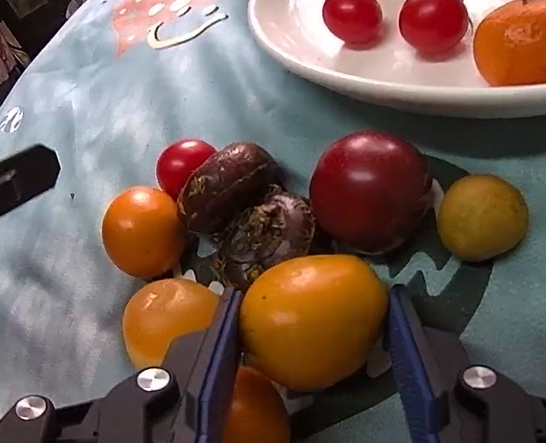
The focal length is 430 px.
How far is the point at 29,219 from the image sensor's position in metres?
0.264

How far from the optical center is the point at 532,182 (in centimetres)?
12.9

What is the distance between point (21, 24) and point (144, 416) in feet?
6.584

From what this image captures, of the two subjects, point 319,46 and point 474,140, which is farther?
point 319,46

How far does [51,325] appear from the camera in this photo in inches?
7.86

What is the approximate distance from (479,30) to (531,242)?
0.078 m

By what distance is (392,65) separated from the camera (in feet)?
0.588

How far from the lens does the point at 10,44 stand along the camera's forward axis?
5.183ft

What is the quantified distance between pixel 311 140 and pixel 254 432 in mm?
123

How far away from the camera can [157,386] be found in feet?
0.257

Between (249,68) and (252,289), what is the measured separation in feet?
0.516

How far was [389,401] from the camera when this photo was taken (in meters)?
0.118

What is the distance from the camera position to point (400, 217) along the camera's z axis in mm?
123

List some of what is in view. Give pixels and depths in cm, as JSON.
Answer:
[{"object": "yellow-orange fruit", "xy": [313, 320], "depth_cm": 10.5}, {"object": "dark red plum", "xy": [369, 187], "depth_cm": 12.1}]

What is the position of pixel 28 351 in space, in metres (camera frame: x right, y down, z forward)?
(-0.134, 0.072, 0.198)

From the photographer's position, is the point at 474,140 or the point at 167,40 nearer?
the point at 474,140

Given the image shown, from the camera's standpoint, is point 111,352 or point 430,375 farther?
point 111,352

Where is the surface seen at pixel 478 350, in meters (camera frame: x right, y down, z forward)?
(0.059, 0.039, 0.113)
